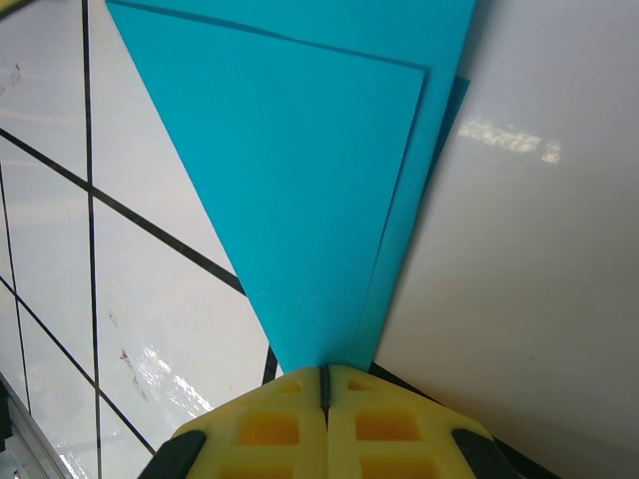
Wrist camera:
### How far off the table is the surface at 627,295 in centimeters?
0.0 cm

